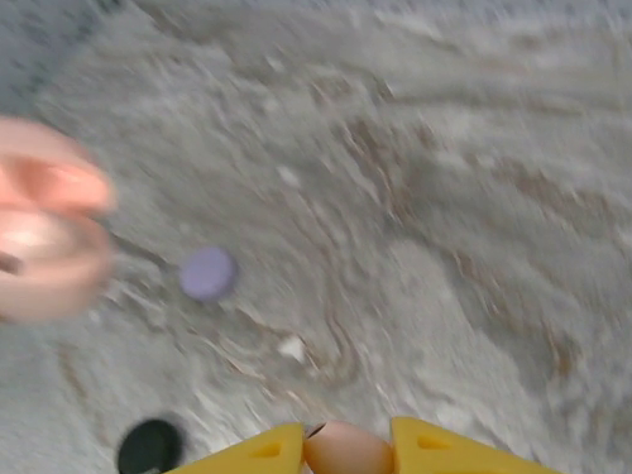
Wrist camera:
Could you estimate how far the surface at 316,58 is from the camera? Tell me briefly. 22.9 inches from the camera.
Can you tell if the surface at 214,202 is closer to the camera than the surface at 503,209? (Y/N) N
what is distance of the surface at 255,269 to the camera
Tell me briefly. About 17.4 inches.
